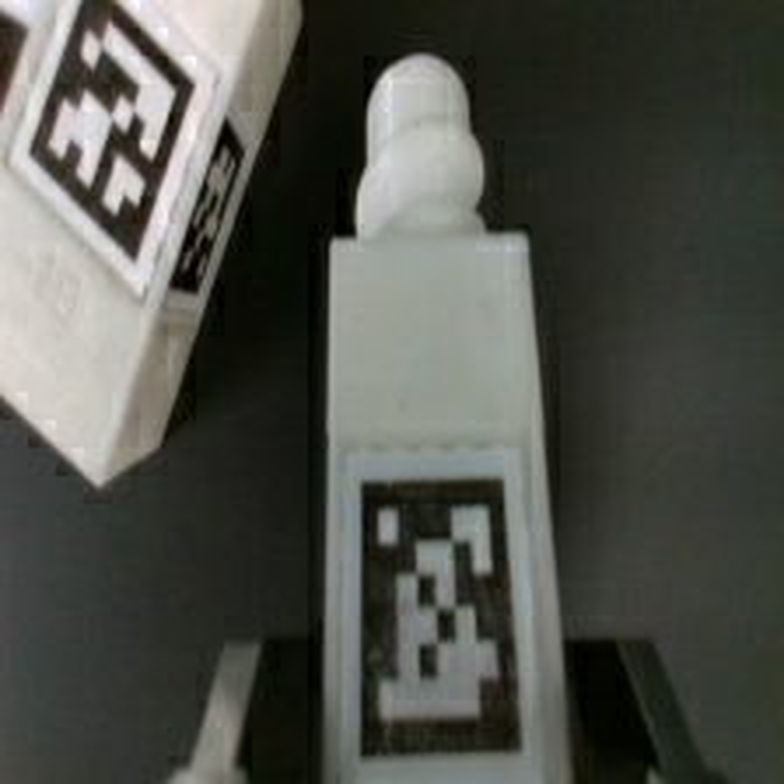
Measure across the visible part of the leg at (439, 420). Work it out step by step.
Actual span ≈ 2.9 cm
Endpoints: (327, 420), (540, 420)
Apparent span = 540 - 327 = 213 px
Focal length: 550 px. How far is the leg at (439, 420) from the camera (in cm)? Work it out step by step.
Depth = focal length × actual span / apparent span = 550 × 2.9 / 213 = 7.5 cm
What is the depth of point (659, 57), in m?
0.13
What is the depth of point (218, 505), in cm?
12.3
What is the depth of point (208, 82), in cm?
9.4
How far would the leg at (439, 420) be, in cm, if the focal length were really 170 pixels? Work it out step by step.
Depth = focal length × actual span / apparent span = 170 × 2.9 / 213 = 2.3 cm
